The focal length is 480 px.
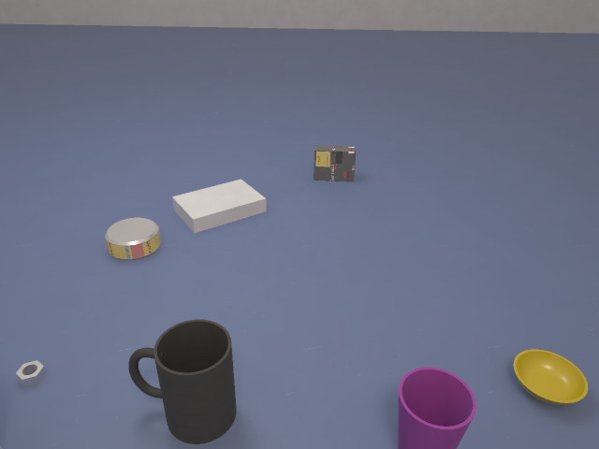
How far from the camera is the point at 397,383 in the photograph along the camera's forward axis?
22.42 inches

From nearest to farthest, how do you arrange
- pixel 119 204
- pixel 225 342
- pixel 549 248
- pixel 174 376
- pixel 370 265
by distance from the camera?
pixel 174 376 → pixel 225 342 → pixel 370 265 → pixel 549 248 → pixel 119 204

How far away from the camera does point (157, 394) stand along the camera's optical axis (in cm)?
51.7

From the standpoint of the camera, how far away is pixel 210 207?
86.9 cm

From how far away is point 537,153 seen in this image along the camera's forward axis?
1.196 metres

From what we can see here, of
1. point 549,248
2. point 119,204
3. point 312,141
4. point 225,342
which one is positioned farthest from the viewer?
point 312,141

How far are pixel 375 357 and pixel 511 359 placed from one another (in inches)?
6.79

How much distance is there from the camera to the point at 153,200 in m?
0.948

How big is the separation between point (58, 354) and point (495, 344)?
1.837ft

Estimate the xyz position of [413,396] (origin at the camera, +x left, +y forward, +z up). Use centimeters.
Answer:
(-11.4, 48.0, -17.2)

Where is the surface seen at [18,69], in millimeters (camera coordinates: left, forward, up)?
(1070, 1818, 589)

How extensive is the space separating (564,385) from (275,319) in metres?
0.365

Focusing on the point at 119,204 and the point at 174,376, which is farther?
the point at 119,204

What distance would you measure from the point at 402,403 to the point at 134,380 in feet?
0.918

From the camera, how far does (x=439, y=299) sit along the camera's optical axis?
0.704 meters

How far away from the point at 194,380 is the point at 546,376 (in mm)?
420

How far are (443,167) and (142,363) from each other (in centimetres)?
80.2

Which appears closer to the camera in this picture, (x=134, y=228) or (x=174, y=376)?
(x=174, y=376)

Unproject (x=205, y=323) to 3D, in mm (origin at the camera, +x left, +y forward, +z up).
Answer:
(100, 506, -105)

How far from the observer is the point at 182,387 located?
0.453 m

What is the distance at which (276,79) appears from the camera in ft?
5.779

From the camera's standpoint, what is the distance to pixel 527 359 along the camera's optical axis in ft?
1.930

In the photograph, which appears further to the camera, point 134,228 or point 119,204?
point 119,204
